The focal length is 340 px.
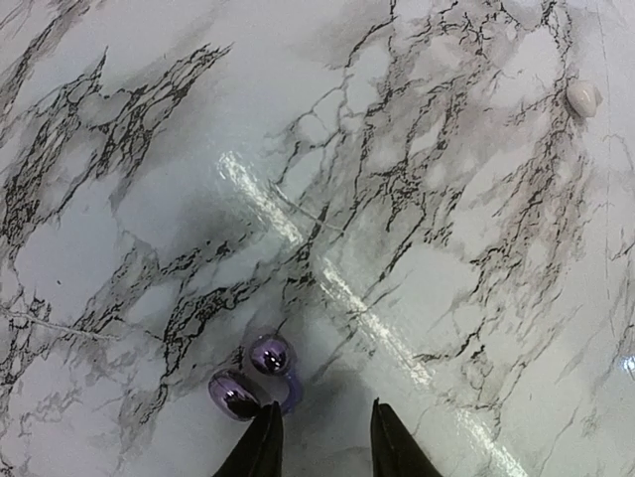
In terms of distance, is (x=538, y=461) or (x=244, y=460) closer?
(x=244, y=460)

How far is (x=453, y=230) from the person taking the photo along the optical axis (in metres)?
0.11

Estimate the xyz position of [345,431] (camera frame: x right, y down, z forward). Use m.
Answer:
(0.008, 0.065, 0.105)

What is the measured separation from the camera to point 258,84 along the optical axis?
11.1cm

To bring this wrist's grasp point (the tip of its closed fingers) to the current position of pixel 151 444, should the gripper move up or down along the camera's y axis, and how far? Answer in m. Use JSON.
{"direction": "down", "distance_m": 0.021}

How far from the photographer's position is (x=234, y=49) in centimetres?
11.1

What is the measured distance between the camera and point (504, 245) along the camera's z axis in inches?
4.49

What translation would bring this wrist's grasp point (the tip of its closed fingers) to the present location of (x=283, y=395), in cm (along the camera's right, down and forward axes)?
(-1.5, -0.3, 1.1)

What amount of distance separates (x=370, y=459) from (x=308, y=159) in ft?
0.36

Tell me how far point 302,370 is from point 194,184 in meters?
0.07

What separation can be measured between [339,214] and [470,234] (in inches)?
1.90

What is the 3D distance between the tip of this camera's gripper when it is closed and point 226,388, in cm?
3.4

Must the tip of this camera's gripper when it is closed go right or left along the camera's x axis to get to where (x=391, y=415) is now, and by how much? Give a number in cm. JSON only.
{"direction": "right", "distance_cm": 1.7}

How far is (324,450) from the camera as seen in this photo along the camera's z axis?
0.340 feet

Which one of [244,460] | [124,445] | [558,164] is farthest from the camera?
[558,164]

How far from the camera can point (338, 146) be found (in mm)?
111

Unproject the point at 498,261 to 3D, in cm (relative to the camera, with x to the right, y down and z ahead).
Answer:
(6.5, 0.6, 11.3)

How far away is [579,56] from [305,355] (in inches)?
8.06

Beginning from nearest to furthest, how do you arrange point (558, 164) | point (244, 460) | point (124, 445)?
point (244, 460), point (124, 445), point (558, 164)

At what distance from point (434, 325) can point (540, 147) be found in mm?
89

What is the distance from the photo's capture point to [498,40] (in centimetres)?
12.2

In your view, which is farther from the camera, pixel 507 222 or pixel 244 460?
pixel 507 222

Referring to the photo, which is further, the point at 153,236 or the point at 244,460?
the point at 153,236

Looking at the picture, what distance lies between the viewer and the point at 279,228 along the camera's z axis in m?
0.11

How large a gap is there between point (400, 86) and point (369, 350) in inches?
3.78

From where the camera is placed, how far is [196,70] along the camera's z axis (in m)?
0.11

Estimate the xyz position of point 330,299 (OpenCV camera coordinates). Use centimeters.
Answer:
(0.2, 1.7, 10.8)
